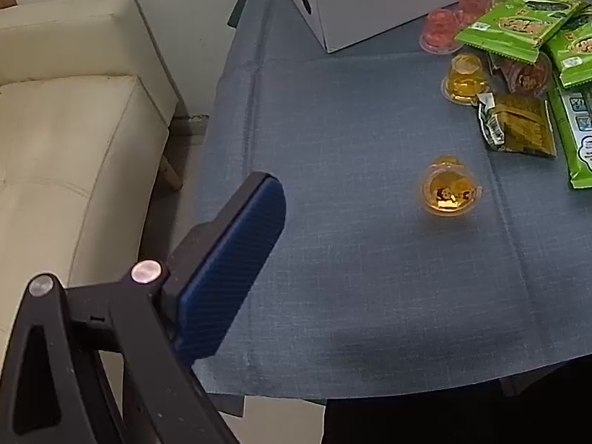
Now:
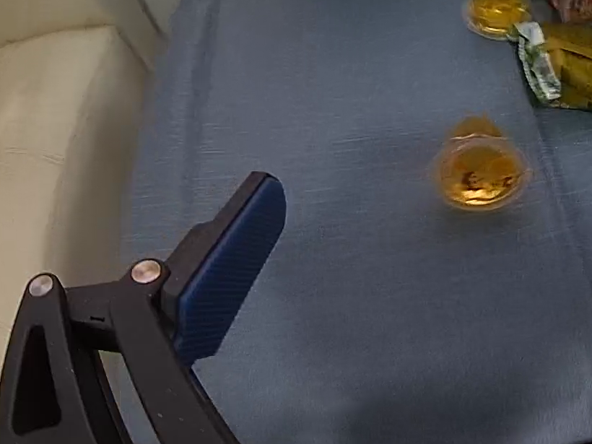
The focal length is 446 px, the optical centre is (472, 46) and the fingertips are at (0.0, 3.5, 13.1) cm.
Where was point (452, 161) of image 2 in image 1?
[430, 181]
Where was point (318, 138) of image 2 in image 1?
[334, 171]
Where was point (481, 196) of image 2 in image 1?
[449, 205]
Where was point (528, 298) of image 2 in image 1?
[480, 273]
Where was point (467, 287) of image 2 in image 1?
[439, 265]
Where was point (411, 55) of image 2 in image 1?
[404, 115]
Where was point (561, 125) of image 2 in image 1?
[506, 163]
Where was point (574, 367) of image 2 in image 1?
[511, 320]
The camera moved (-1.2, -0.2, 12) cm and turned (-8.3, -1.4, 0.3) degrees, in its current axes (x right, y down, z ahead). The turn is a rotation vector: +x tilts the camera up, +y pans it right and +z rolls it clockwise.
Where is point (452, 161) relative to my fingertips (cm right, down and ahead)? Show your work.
In image 1: (430, 181)
Lens distortion: small
Without the rotation = (430, 181) rotated by (8.3, 1.4, -0.3) degrees = (443, 113)
Shift in y = 113 - 161 = -48 px
Pixels from centre = 113 - 46 = 67 px
Depth = (focal length · move down - pixels from centre · move ahead) / shift = (446 · (-0.2) - 67 · 12) / (-48) = (-89.2 - 804) / (-48) = -893.2 / (-48) = 18.6 cm
Right of the camera = (x - centre x) · depth / focal length = (452 - 472) · 18.6 / 446 = -0.8 cm
Down from the camera = (y - centre y) · depth / focal length = (161 - 46) · 18.6 / 446 = 4.8 cm
Offset = (right, down, depth) - fingertips = (-0.8, 4.8, 18.6) - (0.0, 3.5, 13.1) = (-0.8, 1.3, 5.5) cm
Would closing now pinch that exact spot? no
